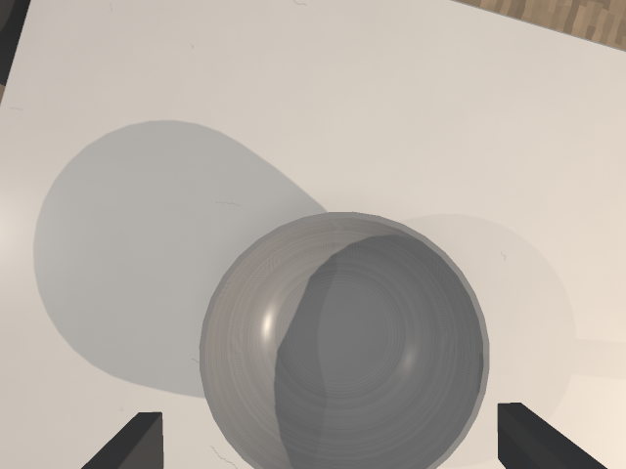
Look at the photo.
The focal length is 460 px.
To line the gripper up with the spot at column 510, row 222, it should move 11 centimeters to the right and 6 centimeters up.
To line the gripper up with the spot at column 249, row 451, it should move 4 centimeters to the left and 5 centimeters down.
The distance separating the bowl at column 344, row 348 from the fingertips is 14 centimeters.
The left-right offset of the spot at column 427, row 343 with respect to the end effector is 6 centimeters to the right.
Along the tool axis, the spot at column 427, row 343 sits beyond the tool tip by 13 centimeters.
